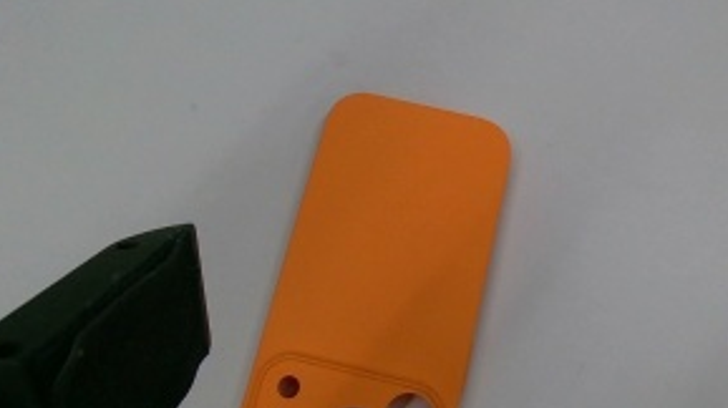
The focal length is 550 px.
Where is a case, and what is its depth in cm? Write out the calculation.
Pixel: (472, 288)
Opposite edges: (277, 280), (475, 330)
Span in the image = √((475 − 277)² + (330 − 280)²) = 204 px
Real span ≈ 7.5 cm
Distance from the camera = focal length × real span ÷ span in the image = 550 × 7.5 ÷ 204 = 20.2 cm
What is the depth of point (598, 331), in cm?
21.0
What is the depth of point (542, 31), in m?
0.24
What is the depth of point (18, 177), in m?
0.22
